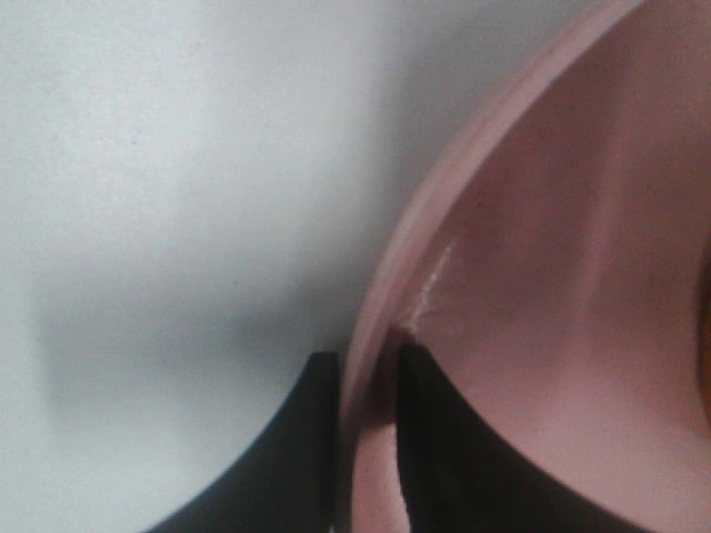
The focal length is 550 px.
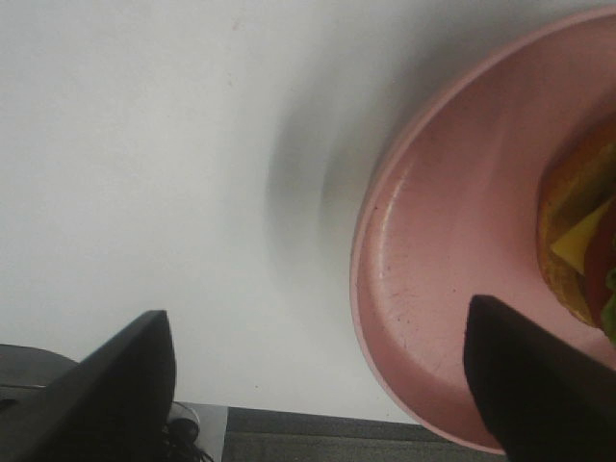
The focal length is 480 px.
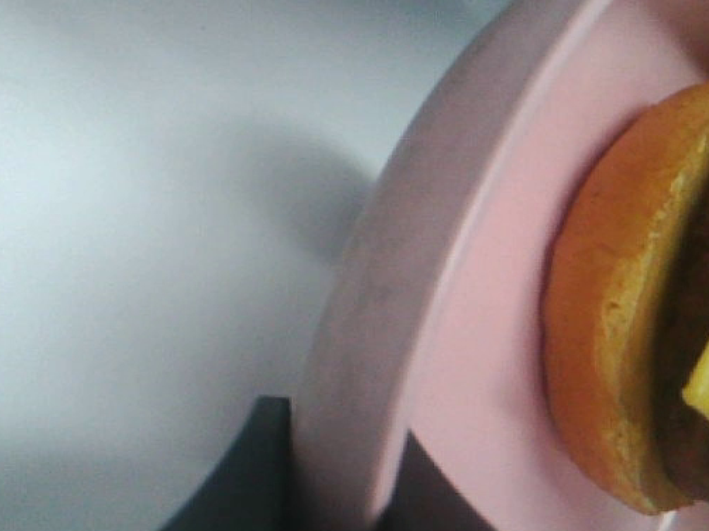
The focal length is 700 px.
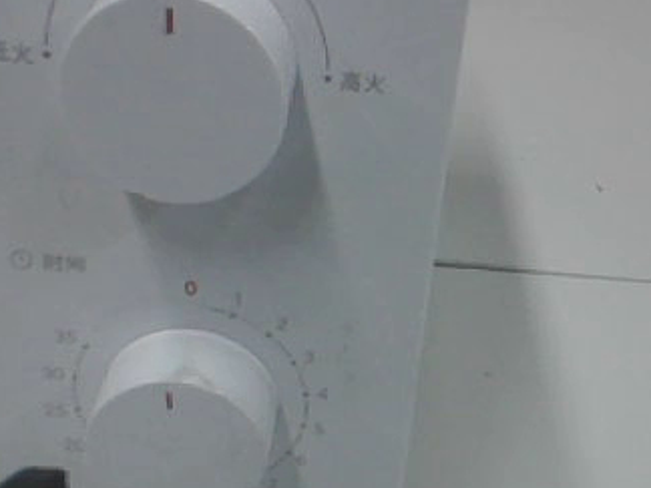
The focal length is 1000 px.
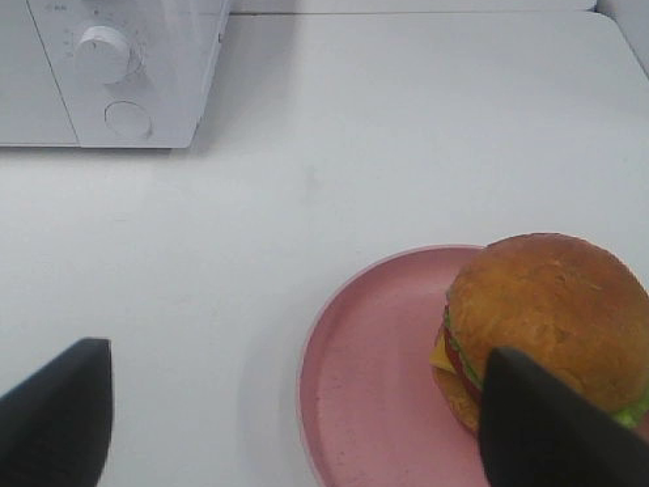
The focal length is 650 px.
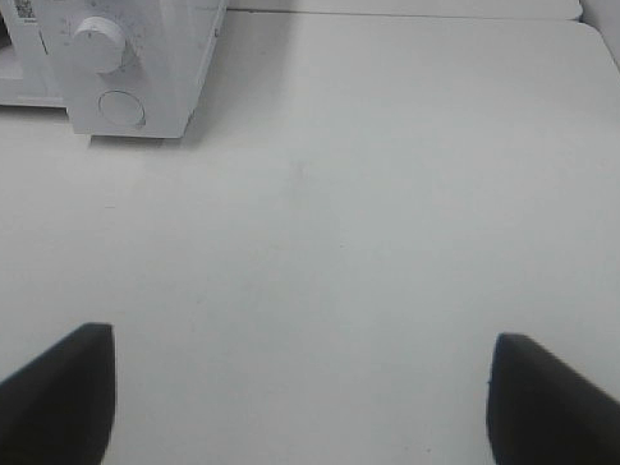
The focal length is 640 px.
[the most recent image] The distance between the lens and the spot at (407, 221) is 19 inches.
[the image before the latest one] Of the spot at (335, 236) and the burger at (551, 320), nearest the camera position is the burger at (551, 320).
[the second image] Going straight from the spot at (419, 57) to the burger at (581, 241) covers 4 inches.
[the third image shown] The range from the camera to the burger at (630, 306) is 5 inches.
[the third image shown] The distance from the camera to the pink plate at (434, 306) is 3 inches.
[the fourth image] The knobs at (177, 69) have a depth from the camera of 6 inches.
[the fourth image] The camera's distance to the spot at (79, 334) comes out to 8 inches.
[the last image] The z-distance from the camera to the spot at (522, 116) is 22 inches.
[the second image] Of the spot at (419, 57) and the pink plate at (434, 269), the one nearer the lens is the spot at (419, 57).
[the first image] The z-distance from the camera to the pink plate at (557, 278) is 5 inches.
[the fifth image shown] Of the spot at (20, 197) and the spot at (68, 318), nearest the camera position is the spot at (68, 318).
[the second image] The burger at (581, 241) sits 8 inches from the camera.
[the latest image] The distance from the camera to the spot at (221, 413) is 15 inches.
